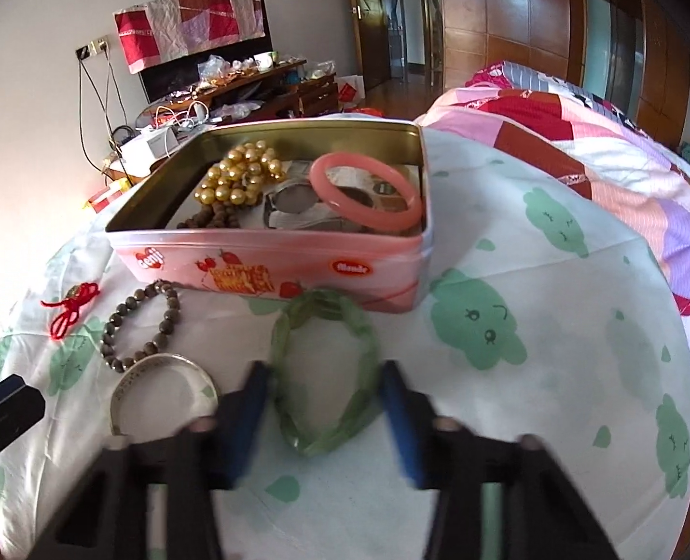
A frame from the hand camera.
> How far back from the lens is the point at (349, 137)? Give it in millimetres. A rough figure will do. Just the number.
229
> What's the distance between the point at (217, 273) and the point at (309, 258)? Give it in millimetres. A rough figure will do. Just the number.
56
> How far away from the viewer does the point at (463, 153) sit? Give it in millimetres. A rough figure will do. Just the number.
250
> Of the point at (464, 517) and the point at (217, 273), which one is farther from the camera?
point at (217, 273)
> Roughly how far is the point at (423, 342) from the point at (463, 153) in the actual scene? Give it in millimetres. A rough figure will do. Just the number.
205
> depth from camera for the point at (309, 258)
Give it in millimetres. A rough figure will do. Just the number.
129
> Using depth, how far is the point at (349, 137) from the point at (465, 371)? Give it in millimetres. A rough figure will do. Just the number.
199
